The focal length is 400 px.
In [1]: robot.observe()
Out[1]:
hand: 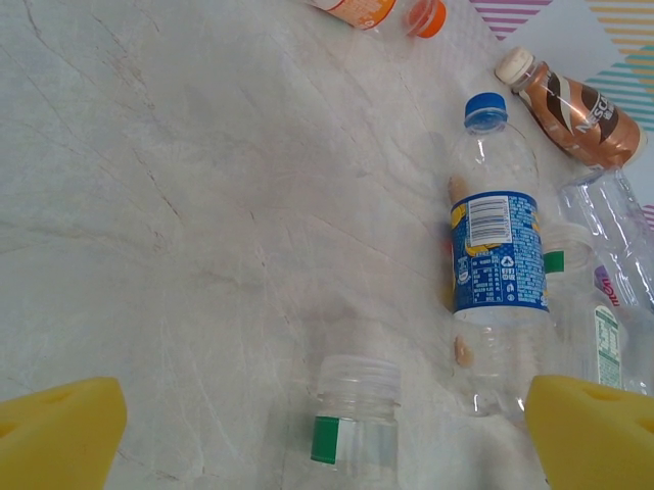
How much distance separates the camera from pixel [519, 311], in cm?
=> around 23.4 cm
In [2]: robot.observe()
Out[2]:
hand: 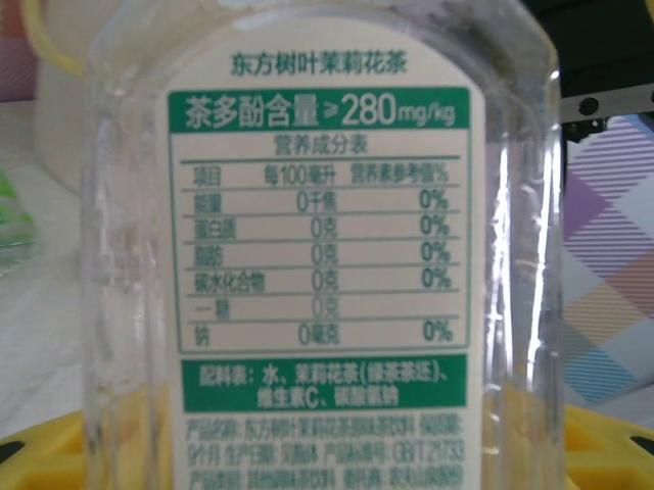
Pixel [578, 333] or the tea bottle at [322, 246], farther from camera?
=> pixel [578, 333]
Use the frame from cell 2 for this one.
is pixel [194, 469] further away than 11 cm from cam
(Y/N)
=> N
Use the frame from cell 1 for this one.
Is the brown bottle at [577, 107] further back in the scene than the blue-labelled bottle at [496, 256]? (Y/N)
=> Y
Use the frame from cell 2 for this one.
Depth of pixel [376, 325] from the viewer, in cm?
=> around 5.8 cm
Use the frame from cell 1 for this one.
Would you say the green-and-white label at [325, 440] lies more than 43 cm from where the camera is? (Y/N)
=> N
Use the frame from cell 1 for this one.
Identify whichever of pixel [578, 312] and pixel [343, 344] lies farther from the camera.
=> pixel [578, 312]
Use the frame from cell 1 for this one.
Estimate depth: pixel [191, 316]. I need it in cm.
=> around 19.1 cm
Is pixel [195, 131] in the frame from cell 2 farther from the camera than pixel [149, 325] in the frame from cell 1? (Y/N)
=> N
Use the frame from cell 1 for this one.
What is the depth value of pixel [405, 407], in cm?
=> around 24.1 cm
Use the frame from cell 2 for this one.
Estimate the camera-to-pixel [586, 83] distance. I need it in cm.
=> around 14.0 cm
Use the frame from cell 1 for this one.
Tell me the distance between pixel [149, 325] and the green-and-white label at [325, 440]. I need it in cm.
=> around 9.4 cm
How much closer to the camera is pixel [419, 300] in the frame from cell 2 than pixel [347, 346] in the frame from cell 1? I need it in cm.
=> 17.4 cm
